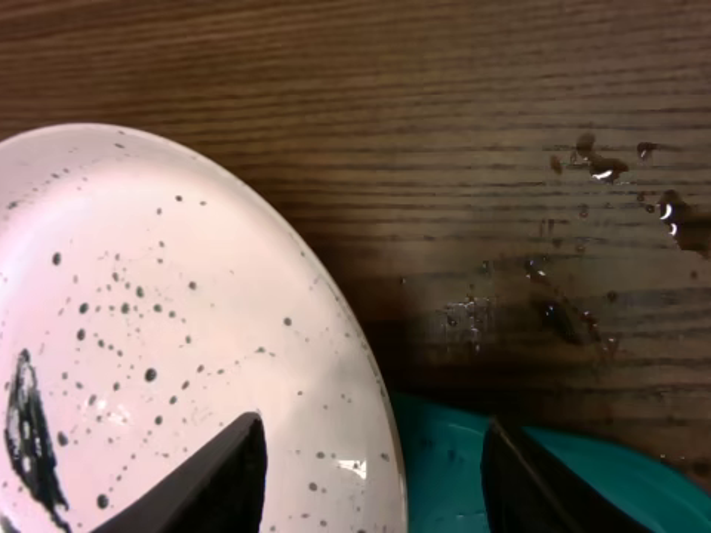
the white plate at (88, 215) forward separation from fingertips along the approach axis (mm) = 78
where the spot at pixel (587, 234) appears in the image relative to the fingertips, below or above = above
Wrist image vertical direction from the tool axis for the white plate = up
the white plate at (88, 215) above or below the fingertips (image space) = above
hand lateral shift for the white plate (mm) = left by 94
